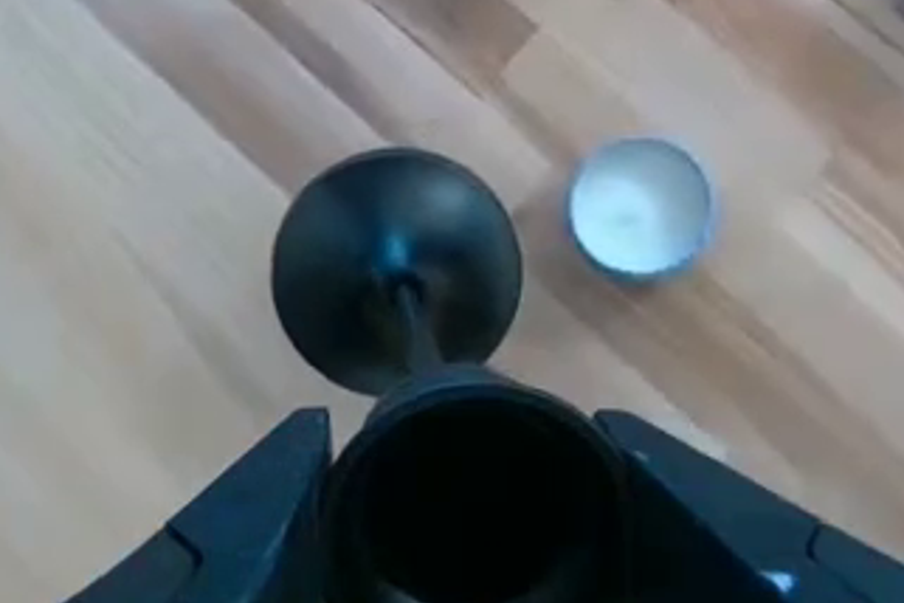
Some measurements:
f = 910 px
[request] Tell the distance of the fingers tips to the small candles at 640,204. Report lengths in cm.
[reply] Roughly 30.4 cm.
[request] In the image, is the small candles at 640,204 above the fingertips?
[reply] Yes.
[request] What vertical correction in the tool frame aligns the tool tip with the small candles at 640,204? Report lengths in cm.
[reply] Down 4.9 cm.
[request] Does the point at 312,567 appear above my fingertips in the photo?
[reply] No.
